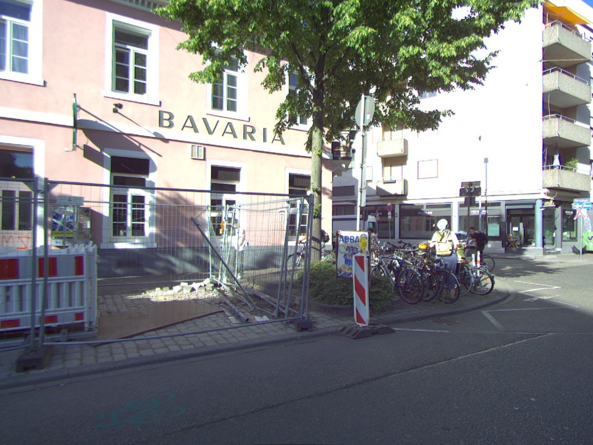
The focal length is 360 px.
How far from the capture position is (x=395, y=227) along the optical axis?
2837 cm

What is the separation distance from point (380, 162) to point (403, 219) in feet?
15.8

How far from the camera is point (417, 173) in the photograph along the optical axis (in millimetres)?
27571

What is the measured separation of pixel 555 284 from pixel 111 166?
1301 centimetres

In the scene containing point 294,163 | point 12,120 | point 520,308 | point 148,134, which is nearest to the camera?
point 520,308

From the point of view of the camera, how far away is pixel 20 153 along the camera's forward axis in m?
10.0

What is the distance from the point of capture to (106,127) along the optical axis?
10517 millimetres

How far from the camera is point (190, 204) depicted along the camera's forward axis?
11.8m

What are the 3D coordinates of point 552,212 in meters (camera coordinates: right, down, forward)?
(16.94, -0.64, 24.41)

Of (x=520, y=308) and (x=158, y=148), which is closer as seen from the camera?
(x=520, y=308)

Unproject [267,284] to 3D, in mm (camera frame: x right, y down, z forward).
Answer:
(-663, 1363, 8259)

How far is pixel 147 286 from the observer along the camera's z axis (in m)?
8.86

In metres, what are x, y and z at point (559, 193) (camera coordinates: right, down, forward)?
(17.40, -1.83, 24.40)

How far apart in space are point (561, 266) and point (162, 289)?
15.5m

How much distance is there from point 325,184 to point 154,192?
6502 millimetres

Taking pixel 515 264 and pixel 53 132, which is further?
pixel 515 264

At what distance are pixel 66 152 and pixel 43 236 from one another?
2282 mm

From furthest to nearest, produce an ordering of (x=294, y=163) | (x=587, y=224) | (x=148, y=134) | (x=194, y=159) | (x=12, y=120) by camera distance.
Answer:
(x=587, y=224)
(x=294, y=163)
(x=194, y=159)
(x=148, y=134)
(x=12, y=120)

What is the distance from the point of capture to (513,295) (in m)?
8.67

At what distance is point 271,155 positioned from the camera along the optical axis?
13.3 metres

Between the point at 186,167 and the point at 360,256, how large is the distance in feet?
25.9

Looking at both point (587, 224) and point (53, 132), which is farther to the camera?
point (587, 224)

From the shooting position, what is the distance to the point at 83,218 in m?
9.96
